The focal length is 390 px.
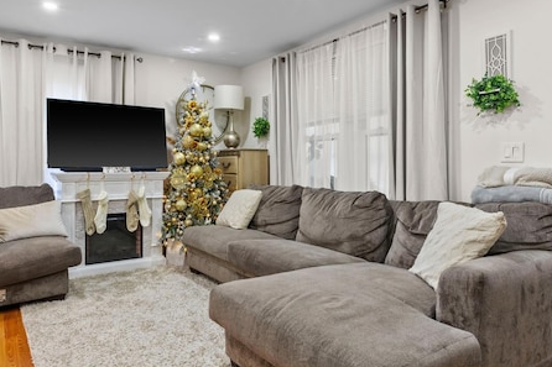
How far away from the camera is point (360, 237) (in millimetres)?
2999

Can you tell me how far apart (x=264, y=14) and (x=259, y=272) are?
2276mm

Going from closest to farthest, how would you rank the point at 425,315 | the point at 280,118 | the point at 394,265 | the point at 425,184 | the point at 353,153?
the point at 425,315 → the point at 394,265 → the point at 425,184 → the point at 353,153 → the point at 280,118

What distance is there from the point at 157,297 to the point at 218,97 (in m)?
2.65

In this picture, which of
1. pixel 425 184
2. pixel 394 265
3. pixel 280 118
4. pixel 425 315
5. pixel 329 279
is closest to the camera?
pixel 425 315

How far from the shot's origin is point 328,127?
4.09m

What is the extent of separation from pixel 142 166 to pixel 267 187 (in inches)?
56.7

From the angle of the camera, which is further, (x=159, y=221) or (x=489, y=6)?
(x=159, y=221)

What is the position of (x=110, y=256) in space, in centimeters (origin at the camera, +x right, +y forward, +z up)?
(-178, 408, -78)

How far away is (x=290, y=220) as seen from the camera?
376 centimetres

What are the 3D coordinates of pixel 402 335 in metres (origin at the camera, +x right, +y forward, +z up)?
(0.45, 1.50, -0.55)

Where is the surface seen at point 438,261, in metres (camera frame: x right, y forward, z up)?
(0.86, 2.24, -0.41)

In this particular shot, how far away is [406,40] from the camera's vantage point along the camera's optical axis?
10.7 ft

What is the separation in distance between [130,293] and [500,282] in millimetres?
2724

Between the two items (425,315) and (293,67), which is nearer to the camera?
(425,315)

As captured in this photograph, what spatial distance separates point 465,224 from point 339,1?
2119mm

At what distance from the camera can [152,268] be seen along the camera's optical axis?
163 inches

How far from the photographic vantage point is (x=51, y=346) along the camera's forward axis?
2.31 metres

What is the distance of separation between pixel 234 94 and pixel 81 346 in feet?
11.2

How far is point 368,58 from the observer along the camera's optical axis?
3642 mm

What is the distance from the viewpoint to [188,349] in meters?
2.36

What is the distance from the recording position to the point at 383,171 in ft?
11.9

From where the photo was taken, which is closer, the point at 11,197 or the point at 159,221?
the point at 11,197
